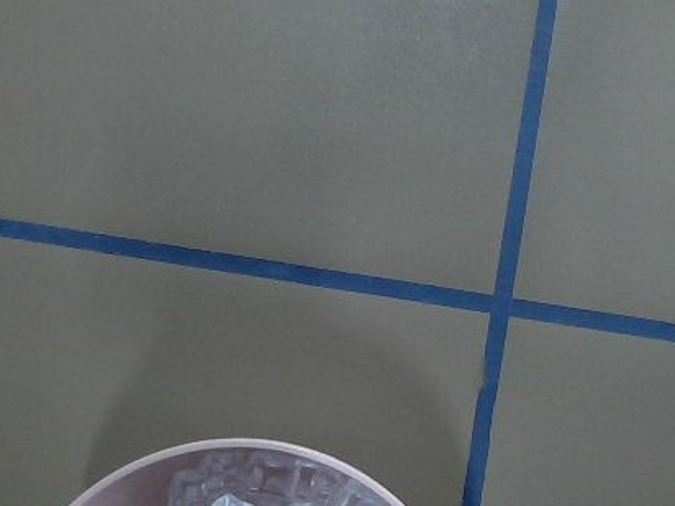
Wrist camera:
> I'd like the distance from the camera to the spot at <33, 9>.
0.431m
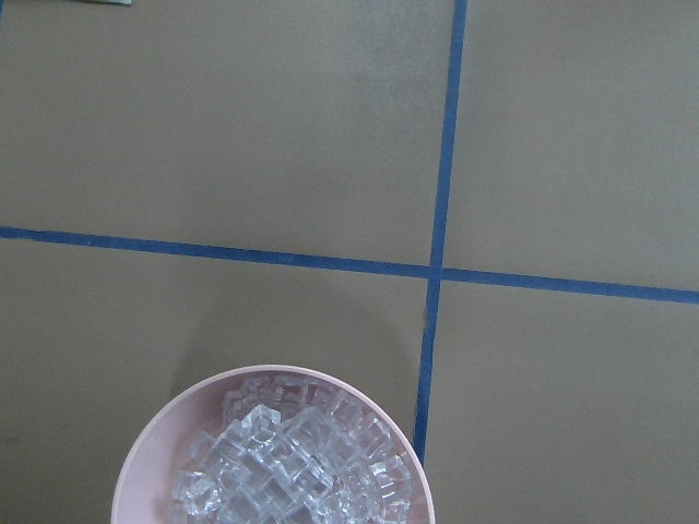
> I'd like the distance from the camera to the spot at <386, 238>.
0.414m
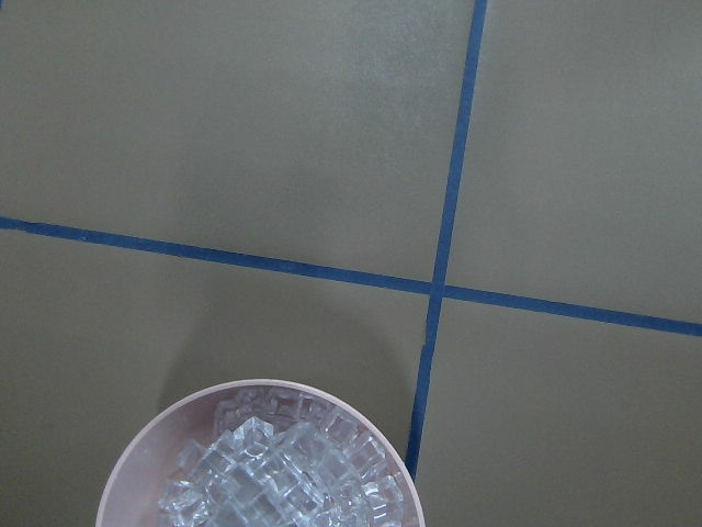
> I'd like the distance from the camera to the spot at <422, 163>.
0.412m
